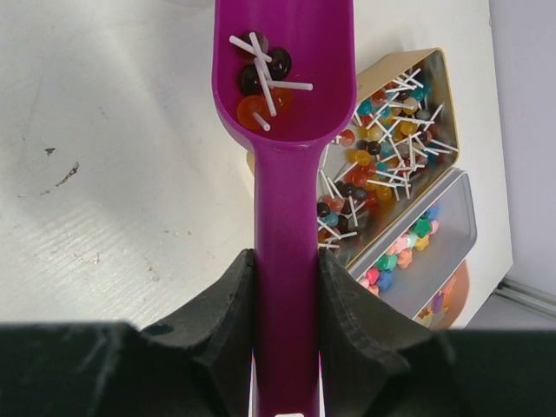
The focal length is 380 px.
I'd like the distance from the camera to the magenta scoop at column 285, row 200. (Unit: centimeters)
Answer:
about 12.8 cm
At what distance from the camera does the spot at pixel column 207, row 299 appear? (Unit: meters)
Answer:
about 0.095 m
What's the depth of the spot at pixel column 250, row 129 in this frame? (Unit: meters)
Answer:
about 0.147 m
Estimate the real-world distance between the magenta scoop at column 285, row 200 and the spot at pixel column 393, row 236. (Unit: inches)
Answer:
about 8.4 in
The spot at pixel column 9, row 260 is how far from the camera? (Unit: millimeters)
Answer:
about 215 mm
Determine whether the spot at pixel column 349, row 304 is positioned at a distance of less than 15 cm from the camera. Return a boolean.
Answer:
true
